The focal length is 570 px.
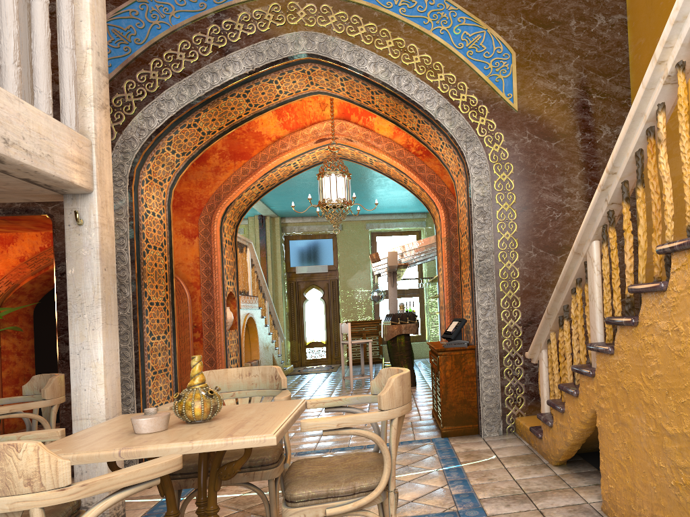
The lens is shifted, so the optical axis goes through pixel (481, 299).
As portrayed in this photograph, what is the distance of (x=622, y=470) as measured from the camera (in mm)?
3655

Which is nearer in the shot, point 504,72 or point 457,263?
point 504,72

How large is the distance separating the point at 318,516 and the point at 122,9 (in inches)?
240

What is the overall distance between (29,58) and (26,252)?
6289mm

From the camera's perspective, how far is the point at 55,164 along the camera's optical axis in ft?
11.7

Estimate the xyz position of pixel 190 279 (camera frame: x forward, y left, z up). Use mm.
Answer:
(9108, 4656, 316)

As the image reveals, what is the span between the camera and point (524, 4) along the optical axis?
6803 mm

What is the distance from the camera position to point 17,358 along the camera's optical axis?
9.01 m

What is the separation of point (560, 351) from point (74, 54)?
13.9 feet

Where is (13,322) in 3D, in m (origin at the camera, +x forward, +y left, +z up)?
(8.95, 7.31, -0.36)

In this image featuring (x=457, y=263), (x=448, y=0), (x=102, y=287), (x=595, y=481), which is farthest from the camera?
(x=457, y=263)

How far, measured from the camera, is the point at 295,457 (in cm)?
615

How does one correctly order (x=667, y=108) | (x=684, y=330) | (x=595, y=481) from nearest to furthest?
(x=684, y=330) → (x=667, y=108) → (x=595, y=481)

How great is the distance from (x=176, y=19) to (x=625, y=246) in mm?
5605

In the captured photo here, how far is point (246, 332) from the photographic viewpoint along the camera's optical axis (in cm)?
1153

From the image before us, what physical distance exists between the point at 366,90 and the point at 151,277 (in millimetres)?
3246

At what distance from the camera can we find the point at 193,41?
616 centimetres

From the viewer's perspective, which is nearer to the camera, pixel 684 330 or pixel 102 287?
pixel 684 330

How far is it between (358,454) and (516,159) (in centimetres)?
437

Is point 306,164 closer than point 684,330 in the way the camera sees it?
No

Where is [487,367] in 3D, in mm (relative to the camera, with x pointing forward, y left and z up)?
(6556, -61, -773)

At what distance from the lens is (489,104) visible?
6710 millimetres

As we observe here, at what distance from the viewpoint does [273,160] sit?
9.27m
